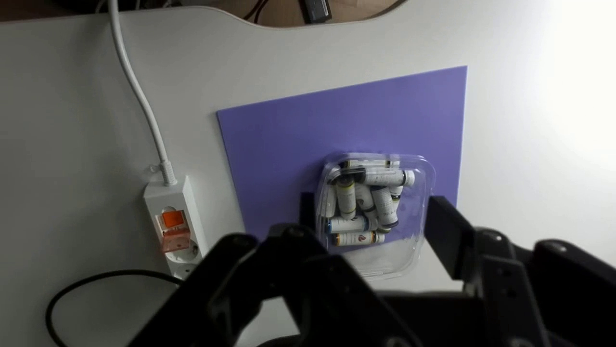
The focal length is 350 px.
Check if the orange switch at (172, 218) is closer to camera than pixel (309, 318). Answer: No.
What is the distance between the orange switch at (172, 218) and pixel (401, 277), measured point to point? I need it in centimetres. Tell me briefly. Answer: A straight line from the orange switch at (172, 218) to pixel (401, 277) would be 39.6 cm long.
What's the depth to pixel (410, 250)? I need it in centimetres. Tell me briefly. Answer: The range from the camera to pixel (410, 250) is 59.1 cm.
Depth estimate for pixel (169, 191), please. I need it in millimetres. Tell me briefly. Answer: The z-distance from the camera to pixel (169, 191) is 413 mm.
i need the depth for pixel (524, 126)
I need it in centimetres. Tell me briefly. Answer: From where the picture was taken, pixel (524, 126) is about 52.6 cm away.
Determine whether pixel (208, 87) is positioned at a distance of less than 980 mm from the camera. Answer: Yes.
